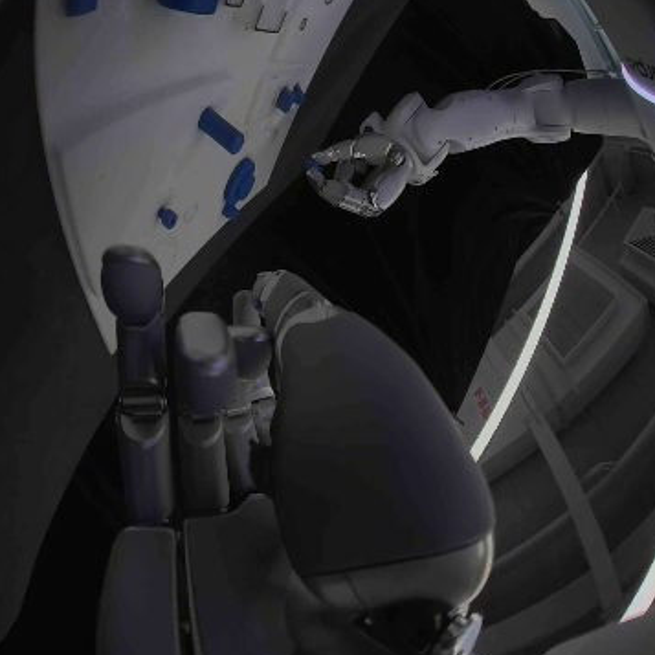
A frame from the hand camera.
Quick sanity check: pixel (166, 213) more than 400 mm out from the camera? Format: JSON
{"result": false}
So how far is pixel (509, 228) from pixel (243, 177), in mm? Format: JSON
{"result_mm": 1218}
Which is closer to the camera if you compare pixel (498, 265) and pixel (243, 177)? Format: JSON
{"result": "pixel (243, 177)"}
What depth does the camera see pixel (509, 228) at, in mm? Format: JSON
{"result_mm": 980}
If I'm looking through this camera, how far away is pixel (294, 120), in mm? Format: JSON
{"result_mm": 396}
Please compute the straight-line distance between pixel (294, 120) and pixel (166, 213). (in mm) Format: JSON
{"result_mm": 334}
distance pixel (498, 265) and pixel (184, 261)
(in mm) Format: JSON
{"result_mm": 1261}
